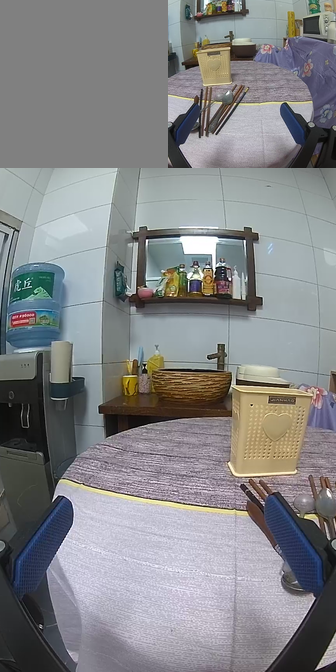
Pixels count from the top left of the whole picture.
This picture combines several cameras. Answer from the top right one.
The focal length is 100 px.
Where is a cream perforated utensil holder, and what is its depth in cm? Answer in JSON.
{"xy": [214, 67], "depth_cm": 40.8}
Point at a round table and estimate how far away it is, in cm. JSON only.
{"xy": [247, 145], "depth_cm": 16.8}
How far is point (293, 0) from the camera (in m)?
1.011
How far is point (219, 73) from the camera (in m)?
0.423
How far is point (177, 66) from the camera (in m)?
1.089
